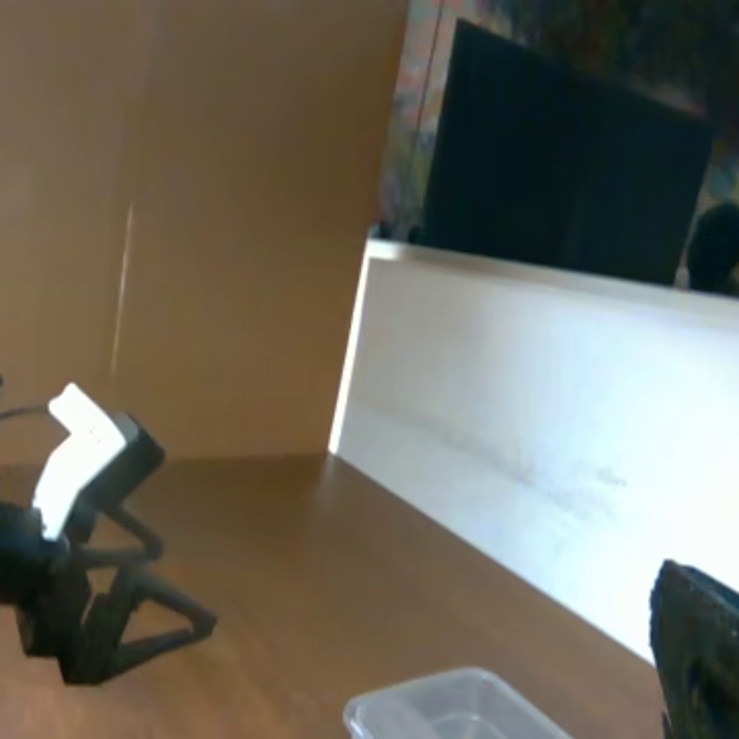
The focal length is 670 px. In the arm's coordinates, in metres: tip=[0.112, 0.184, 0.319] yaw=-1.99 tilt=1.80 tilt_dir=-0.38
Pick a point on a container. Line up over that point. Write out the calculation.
Container: at (460, 705)
Where the gripper would land: below the picture
Gap right in the picture ≈ 0.167 m
Gap up in the picture ≈ 0.325 m
Picture right, in the arm's axes = (cos(yaw), sin(yaw)) = (cos(-1.99), sin(-1.99)) = (-0.407, -0.913)
Picture up, in the arm's axes = (-sin(yaw), cos(yaw)) = (0.913, -0.407)
Move = gap right × picture right + gap up × picture up = 0.167 × (-0.407, -0.913) + 0.325 × (0.913, -0.407) = (0.229, -0.285) m
Target = tip + move = (0.112, 0.184) + (0.229, -0.285) = (0.341, -0.101) m
Length of the move = √(0.229² + (-0.285)²) = 0.366 m
Lined up already (within 0.02 m)? 0.366 ≥ 0.02, so no
